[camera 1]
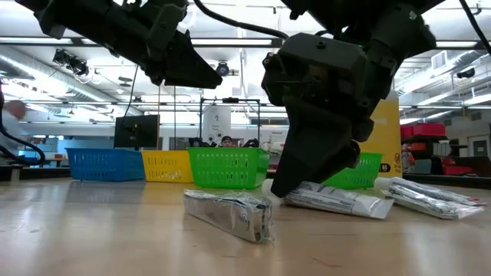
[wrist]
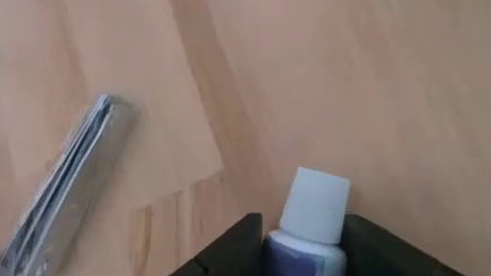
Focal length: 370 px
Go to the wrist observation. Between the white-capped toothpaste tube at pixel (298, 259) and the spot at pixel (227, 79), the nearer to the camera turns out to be the white-capped toothpaste tube at pixel (298, 259).
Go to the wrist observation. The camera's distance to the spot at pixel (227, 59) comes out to 10.9 cm.
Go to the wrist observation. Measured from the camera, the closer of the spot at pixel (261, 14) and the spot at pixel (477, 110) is the spot at pixel (477, 110).
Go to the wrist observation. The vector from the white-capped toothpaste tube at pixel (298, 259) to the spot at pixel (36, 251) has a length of 8.5 cm.
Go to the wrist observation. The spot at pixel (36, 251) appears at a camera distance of 11.7 cm.
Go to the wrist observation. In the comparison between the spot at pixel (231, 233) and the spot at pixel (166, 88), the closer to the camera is the spot at pixel (231, 233).
